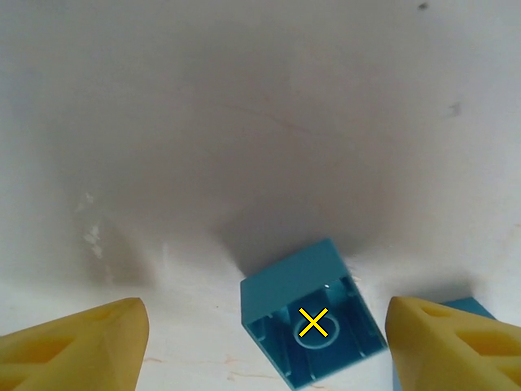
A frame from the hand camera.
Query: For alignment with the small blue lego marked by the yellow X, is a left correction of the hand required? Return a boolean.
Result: False
